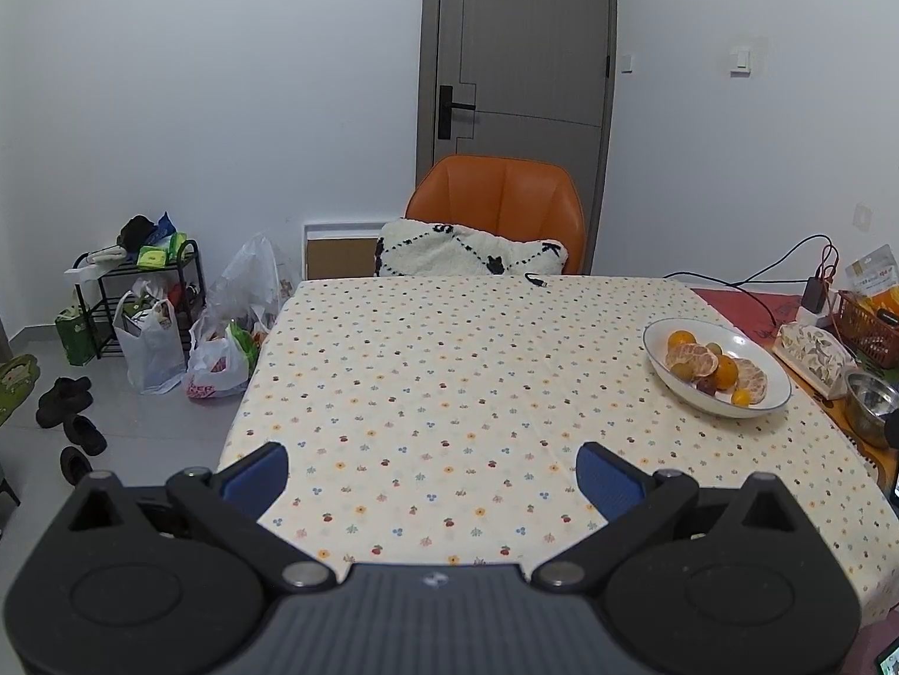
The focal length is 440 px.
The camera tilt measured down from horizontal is 29 degrees.
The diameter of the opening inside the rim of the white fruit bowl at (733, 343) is 191 millimetres.
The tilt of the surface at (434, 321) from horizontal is 0 degrees.
